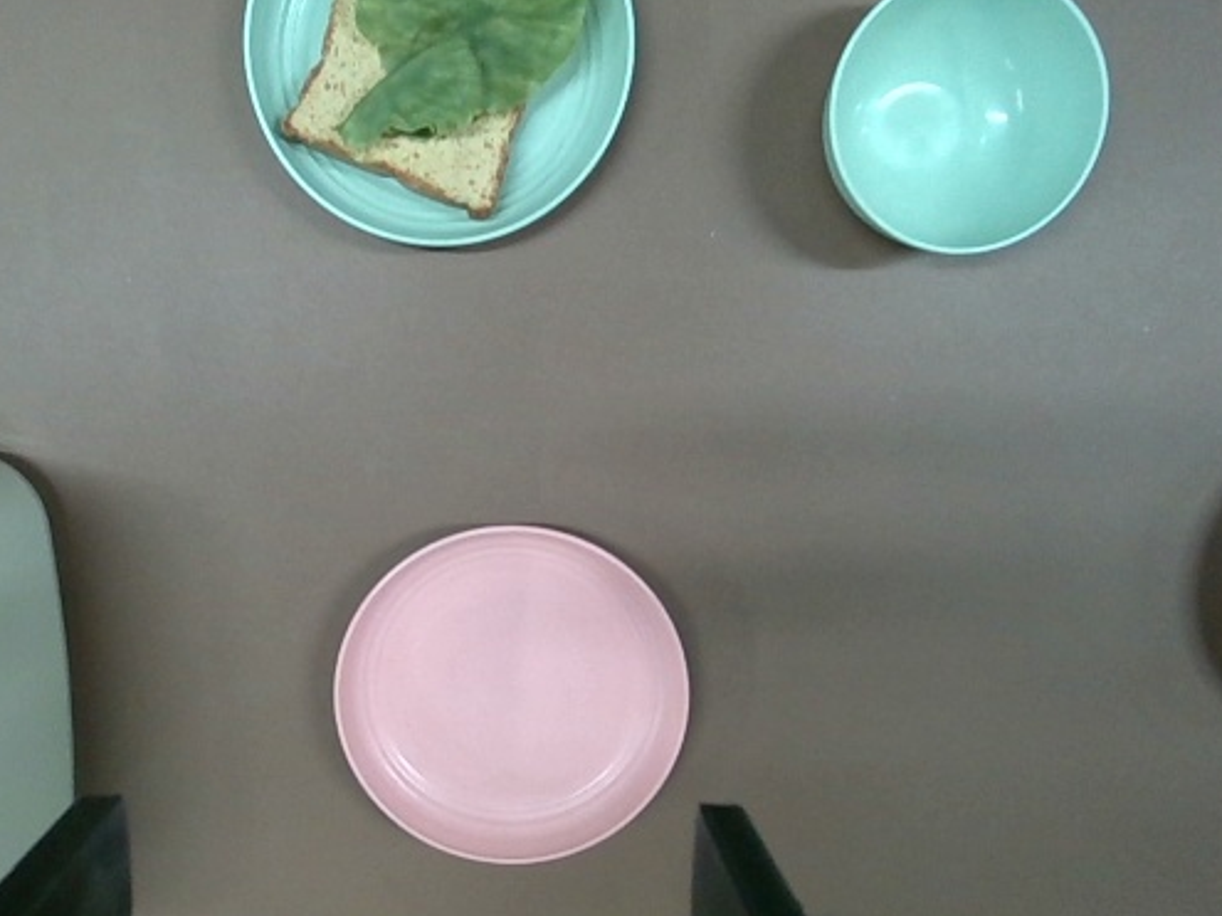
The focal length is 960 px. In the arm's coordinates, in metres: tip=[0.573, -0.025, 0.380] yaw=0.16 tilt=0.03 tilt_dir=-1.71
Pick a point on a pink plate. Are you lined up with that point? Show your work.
Pink plate: pixel (512, 699)
Spot straight below the gripper: (462, 527)
Error right in the picture ≈ 0.027 m
Error up in the picture ≈ -0.103 m
Picture right, in the arm's axes = (cos(yaw), sin(yaw)) = (cos(0.16), sin(0.16)) = (0.987, 0.159)
Picture up, in the arm's axes = (-sin(yaw), cos(yaw)) = (-0.159, 0.987)
Move = error right · picture right + error up · picture up = 0.027 · (0.987, 0.159) + (-0.103) · (-0.159, 0.987) = (0.043, -0.097) m
Goal = tip + move = (0.573, -0.025) + (0.043, -0.097) = (0.616, -0.122) m
Length of the move = √(0.043² + (-0.097)²) = 0.106 m
Lined up (within 0.02 m)? 0.106 ≥ 0.02, so no
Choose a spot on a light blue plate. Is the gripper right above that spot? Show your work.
Light blue plate: pixel (573, 114)
Spot straight below the gripper: (462, 527)
Error right in the picture ≈ 0.064 m
Error up in the picture ≈ 0.220 m
Picture right, in the arm's axes = (cos(yaw), sin(yaw)) = (cos(0.16), sin(0.16)) = (0.987, 0.159)
Picture up, in the arm's axes = (-sin(yaw), cos(yaw)) = (-0.159, 0.987)
Move = error right · picture right + error up · picture up = 0.064 · (0.987, 0.159) + 0.220 · (-0.159, 0.987) = (0.028, 0.227) m
Goal = tip + move = (0.573, -0.025) + (0.028, 0.227) = (0.601, 0.202) m
Length of the move = √(0.028² + 0.227²) = 0.229 m
Lined up (within 0.02 m)? 0.229 ≥ 0.02, so no
